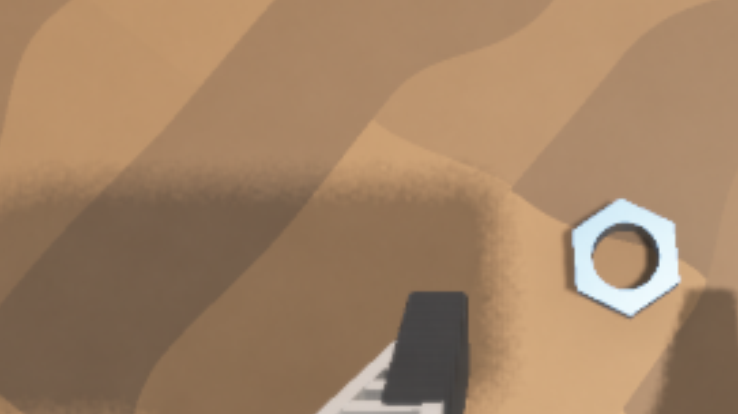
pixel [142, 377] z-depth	7.7 in
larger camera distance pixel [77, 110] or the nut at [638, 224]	pixel [77, 110]
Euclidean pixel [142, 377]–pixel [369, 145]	2.1 in
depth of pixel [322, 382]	7.4 in
